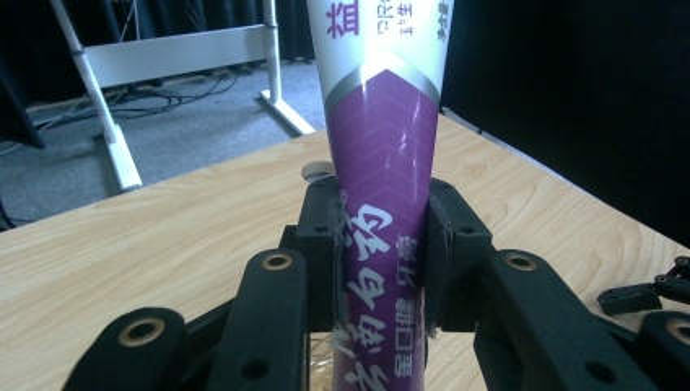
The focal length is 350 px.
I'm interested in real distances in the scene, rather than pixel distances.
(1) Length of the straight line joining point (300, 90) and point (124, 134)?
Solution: Point (300, 90) and point (124, 134) are 92.6 centimetres apart.
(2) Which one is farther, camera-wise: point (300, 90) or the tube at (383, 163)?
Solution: Measured from the camera, the farther of point (300, 90) and the tube at (383, 163) is point (300, 90).
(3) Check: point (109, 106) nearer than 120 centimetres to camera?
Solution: No.
